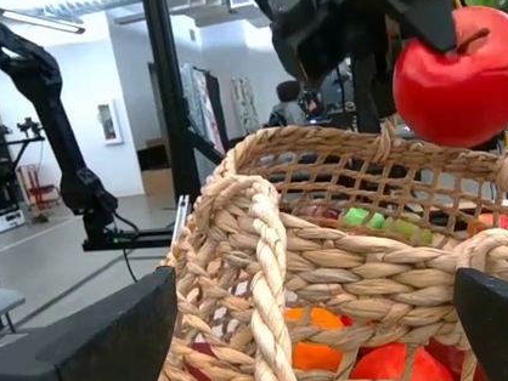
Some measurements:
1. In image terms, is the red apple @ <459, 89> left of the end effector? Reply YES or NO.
NO.
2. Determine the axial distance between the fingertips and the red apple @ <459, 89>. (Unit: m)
0.145 m.
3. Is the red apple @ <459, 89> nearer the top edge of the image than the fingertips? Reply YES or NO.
YES.
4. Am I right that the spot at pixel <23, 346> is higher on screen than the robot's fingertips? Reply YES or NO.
NO.
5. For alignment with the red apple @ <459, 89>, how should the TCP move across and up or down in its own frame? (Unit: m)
Right by 0.091 m / up by 0.043 m.
